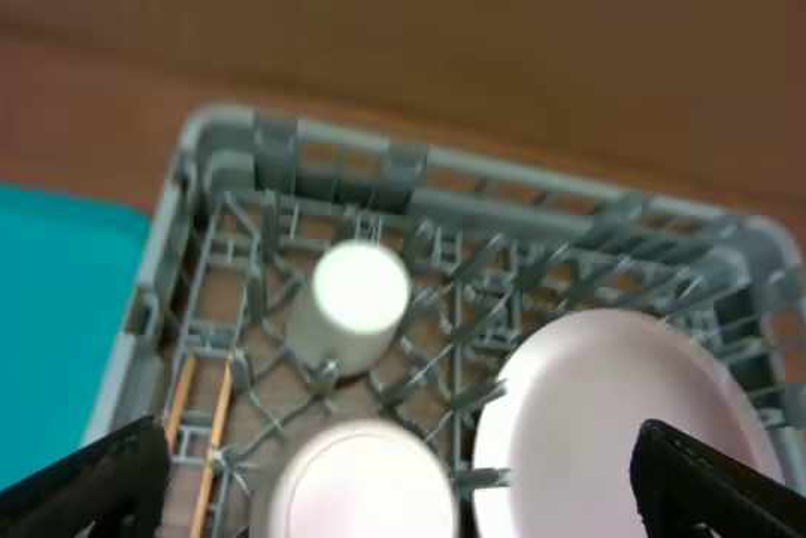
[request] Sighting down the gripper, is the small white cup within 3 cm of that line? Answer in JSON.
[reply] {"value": false}
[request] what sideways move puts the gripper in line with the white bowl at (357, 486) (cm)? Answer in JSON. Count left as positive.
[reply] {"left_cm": 2.2}
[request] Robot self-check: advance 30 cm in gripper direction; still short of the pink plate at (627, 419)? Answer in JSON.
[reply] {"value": false}
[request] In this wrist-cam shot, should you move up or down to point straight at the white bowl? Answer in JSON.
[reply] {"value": "down"}
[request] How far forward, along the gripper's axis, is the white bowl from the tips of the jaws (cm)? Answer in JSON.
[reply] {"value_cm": 11.0}
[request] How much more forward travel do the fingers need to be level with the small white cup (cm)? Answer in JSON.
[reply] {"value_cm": 17.2}
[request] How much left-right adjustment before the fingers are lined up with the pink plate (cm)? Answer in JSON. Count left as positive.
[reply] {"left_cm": -12.8}
